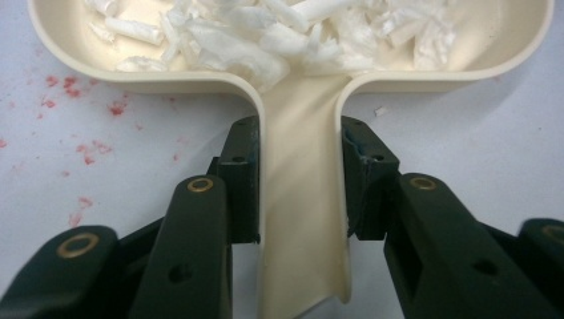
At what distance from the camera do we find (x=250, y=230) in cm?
7.3

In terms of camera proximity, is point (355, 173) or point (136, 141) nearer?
point (355, 173)

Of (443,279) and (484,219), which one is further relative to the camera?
(484,219)

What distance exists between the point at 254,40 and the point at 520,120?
0.11 m

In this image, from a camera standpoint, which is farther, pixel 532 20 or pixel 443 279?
pixel 532 20

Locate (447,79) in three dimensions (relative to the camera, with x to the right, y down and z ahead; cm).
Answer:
(5.0, -2.4, 8.7)

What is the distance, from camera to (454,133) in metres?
0.11

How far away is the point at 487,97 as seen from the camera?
0.374 ft

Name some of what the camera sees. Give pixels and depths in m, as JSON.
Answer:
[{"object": "cream dish", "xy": [201, 83], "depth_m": 0.087}]

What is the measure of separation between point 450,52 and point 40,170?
0.16m

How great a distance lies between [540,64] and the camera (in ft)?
0.38

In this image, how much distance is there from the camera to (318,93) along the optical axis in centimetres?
9.8

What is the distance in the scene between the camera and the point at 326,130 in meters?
0.10

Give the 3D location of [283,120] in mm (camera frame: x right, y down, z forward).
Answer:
(1, -13, 98)

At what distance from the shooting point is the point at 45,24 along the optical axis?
8.7cm

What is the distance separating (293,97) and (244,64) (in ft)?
0.07

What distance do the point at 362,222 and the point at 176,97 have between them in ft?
0.27

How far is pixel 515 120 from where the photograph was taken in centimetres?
11.3
